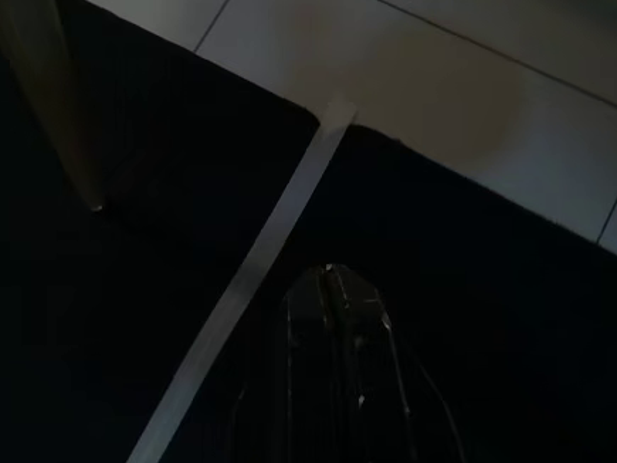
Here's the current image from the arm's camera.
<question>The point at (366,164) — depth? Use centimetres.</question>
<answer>53.9cm.</answer>
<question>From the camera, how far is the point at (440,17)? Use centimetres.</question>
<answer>62.0cm.</answer>
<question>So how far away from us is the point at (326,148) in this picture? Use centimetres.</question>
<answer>55.1cm.</answer>
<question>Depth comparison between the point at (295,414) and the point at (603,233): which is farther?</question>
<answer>The point at (603,233).</answer>
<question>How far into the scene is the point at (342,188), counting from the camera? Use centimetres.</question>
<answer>53.1cm.</answer>
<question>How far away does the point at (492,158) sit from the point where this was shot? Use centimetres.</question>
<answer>57.6cm.</answer>
